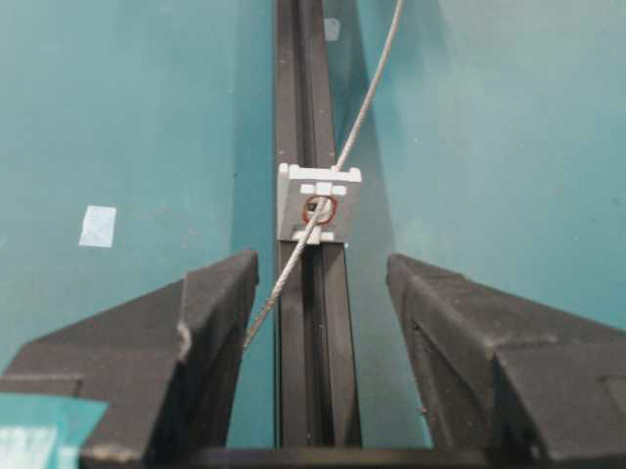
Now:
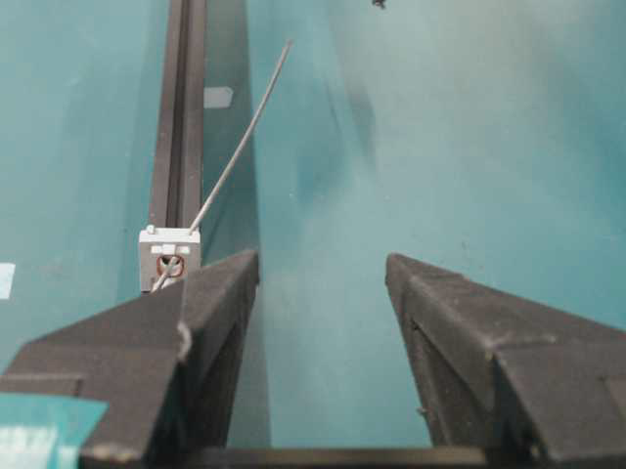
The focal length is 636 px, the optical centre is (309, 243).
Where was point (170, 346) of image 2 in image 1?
on the gripper
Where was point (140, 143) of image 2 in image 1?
[244, 78]
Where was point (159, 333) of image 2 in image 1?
on the gripper
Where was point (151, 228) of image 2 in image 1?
[288, 166]
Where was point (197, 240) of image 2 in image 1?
[357, 179]
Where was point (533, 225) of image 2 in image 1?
out of view
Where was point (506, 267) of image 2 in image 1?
out of view
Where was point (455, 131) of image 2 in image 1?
[592, 74]
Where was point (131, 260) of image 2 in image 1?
[244, 208]
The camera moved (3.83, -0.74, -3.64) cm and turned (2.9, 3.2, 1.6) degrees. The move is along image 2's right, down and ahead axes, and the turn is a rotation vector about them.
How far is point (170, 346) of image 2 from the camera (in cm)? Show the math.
Match in image 1: it moves with the camera, so can't triangulate
Depth by eye: about 8.3 cm
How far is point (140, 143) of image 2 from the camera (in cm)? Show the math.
Match in image 1: (244, 78)
Lens distortion: small
Corrected for the turn = (244, 78) rotated by (-2.9, -3.2, -1.6) degrees = (205, 113)
Disparity in x = 205 - 140 = 65 px
Pixels from centre = 205 - 309 = -104 px
Depth = (focal length * move right - pixels from centre * move ahead) / disparity = (636 * 3.83 - (-104) * (-3.64)) / 65 = (2435.88 - 378.56) / 65 = 2057.32 / 65 = 31.7 cm
